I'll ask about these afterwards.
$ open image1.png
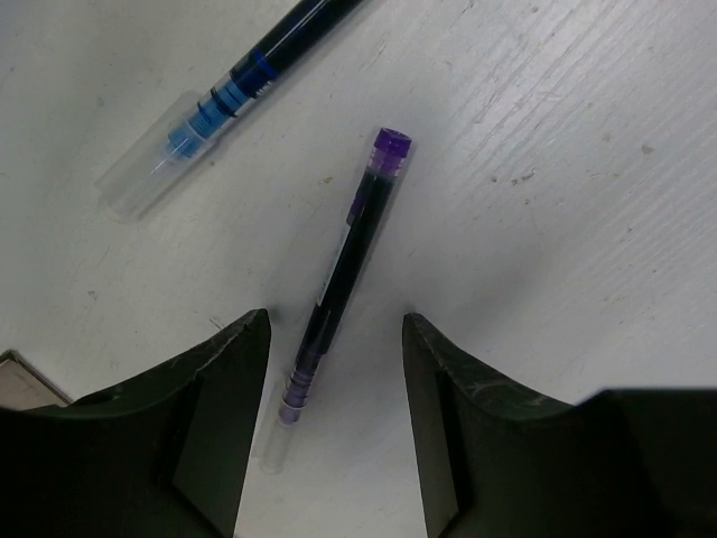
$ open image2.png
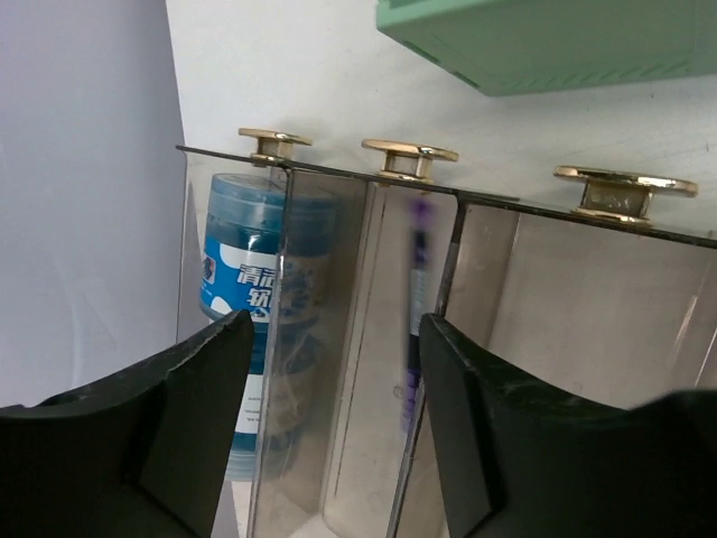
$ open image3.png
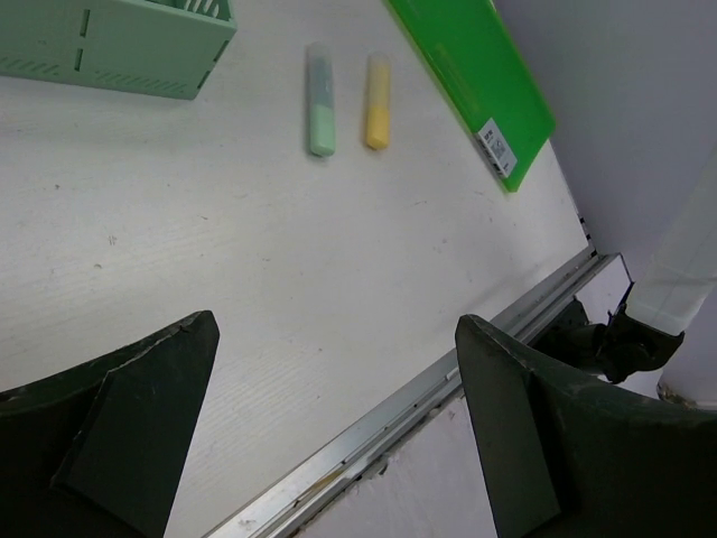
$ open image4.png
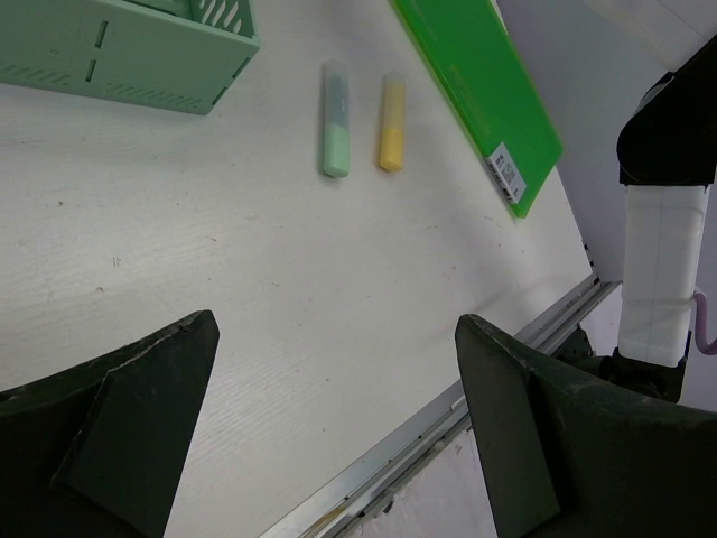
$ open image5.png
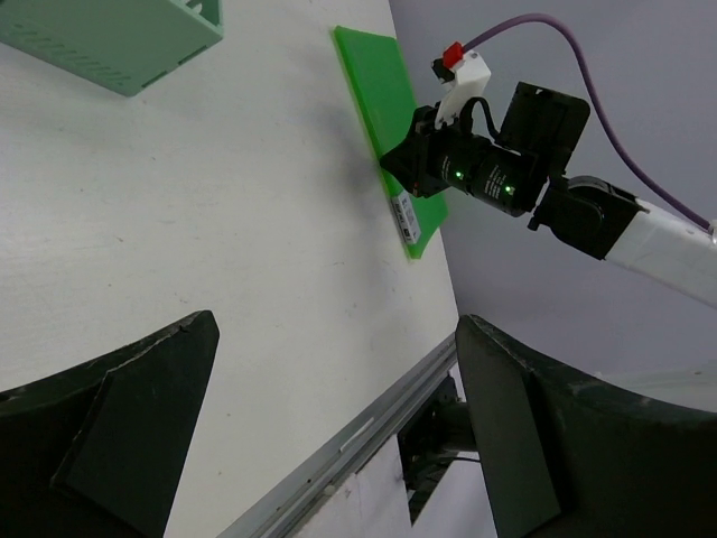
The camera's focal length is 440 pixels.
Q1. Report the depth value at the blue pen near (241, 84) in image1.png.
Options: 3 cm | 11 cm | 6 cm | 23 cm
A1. 11 cm

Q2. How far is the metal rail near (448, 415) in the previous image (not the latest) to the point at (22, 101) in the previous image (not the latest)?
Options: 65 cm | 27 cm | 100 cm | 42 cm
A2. 42 cm

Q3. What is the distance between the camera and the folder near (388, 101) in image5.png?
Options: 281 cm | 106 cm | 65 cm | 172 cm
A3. 65 cm

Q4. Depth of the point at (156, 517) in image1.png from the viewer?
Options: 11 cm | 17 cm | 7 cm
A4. 7 cm

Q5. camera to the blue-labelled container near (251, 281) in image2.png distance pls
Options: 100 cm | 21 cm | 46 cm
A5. 21 cm

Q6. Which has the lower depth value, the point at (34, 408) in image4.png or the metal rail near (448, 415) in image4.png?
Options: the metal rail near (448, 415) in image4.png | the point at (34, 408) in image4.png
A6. the point at (34, 408) in image4.png

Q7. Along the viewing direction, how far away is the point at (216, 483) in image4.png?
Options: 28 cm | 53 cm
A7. 28 cm

